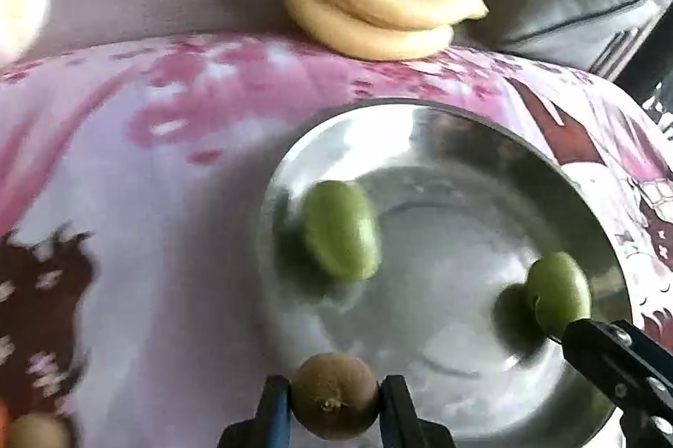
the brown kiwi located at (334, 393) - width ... 2.4cm
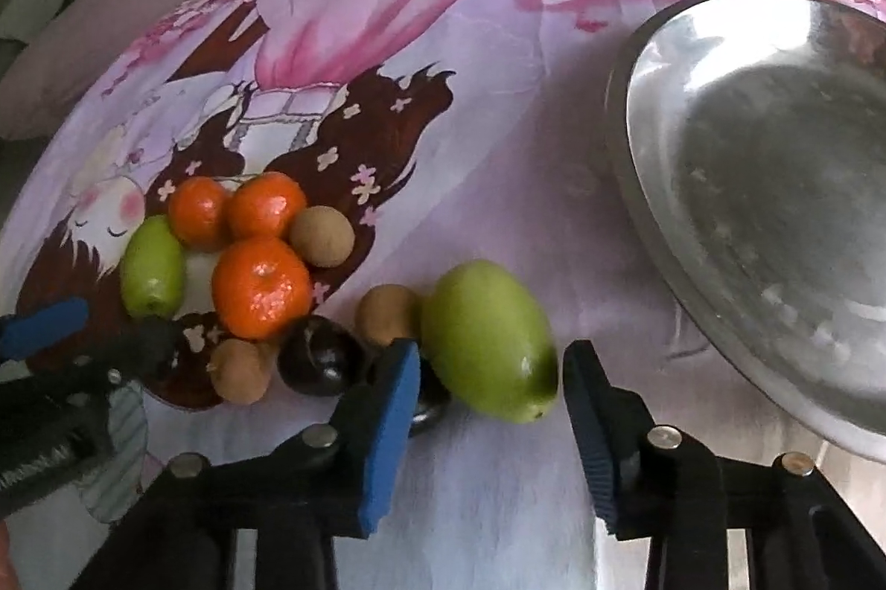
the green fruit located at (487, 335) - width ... 3.7cm
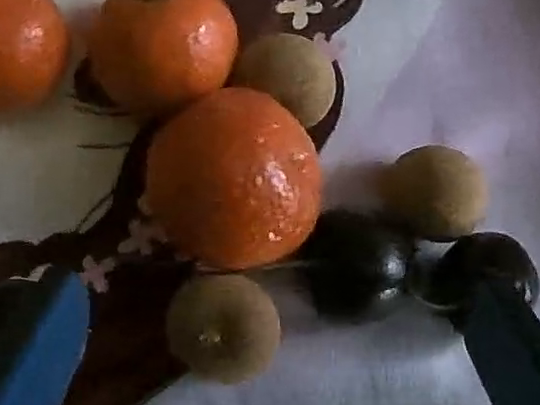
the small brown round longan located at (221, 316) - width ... 2.6cm
